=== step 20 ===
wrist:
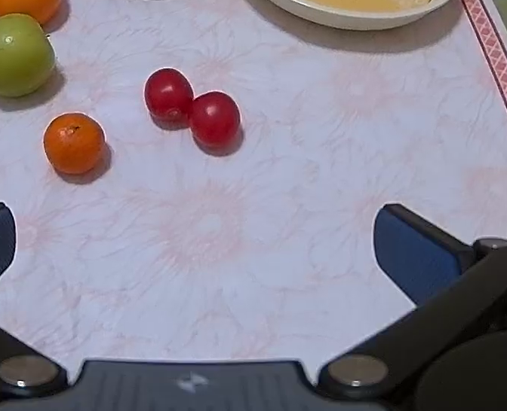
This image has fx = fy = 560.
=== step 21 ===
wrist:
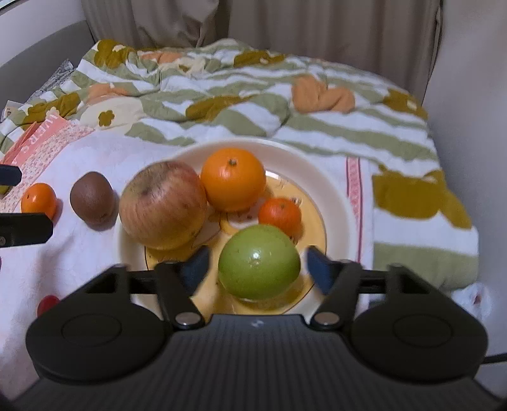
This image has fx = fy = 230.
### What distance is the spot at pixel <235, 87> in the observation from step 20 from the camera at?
36.9 cm.

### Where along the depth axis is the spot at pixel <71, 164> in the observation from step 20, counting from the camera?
31.4 cm.

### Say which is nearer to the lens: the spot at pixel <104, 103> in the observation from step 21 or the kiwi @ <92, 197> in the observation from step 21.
The kiwi @ <92, 197> in the observation from step 21.

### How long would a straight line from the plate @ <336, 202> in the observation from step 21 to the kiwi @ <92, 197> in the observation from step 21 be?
23.8 cm.

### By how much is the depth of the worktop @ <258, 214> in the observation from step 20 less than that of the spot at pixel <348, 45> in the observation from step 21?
67.2 cm.

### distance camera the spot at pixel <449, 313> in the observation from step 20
7.6 cm.

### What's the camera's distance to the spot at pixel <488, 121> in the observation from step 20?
36.6 cm.

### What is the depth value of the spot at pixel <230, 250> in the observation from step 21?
13.3 cm.

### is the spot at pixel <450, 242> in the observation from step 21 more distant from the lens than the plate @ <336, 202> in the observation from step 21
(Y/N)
Y.

